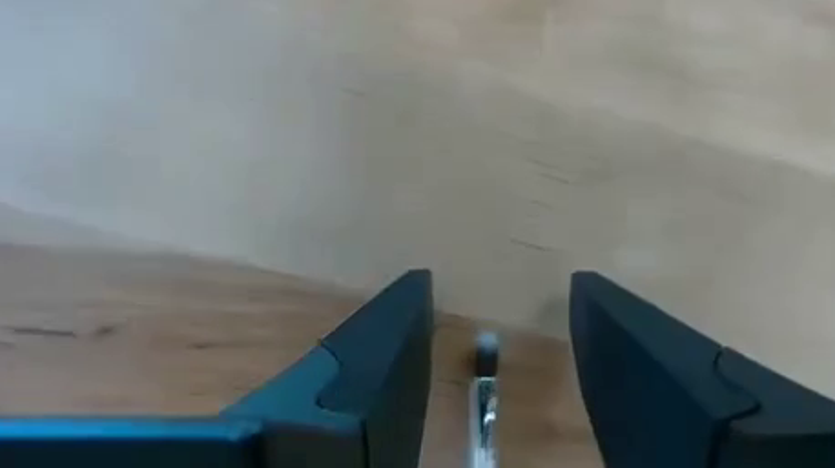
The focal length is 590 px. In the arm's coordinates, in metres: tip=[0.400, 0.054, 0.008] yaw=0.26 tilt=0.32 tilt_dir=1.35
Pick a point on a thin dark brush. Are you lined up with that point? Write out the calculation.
Thin dark brush: pixel (484, 399)
Going straight down, the gripper lands at: (508, 298)
Gap right in the picture ≈ -0.004 m
Gap up in the picture ≈ -0.020 m
Picture right, in the arm's axes = (cos(yaw), sin(yaw)) = (cos(0.26), sin(0.26)) = (0.966, 0.257)
Picture up, in the arm's axes = (-sin(yaw), cos(yaw)) = (-0.257, 0.966)
Move = gap right × picture right + gap up × picture up = -0.004 × (0.966, 0.257) + (-0.020) × (-0.257, 0.966) = (0.001, -0.020) m
New position = tip + move = (0.400, 0.054) + (0.001, -0.020) = (0.401, 0.034) m
Length of the move = √(0.001² + (-0.020)²) = 0.02002 m
Lined up (within 0.02 m)? 0.02002 ≥ 0.02, so no
